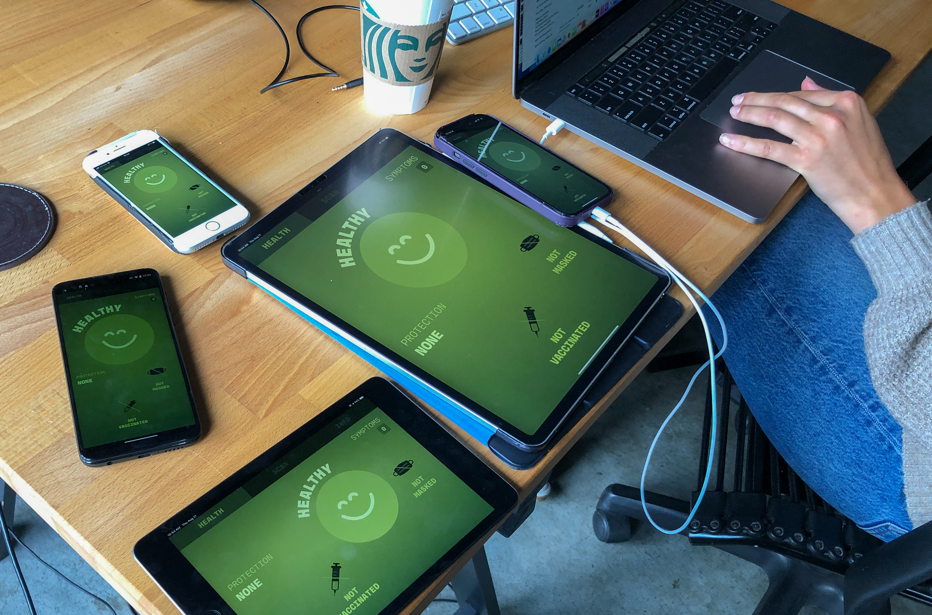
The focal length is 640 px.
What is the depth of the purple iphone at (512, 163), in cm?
67.9
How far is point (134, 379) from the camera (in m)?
0.520
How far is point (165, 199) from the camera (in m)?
0.628
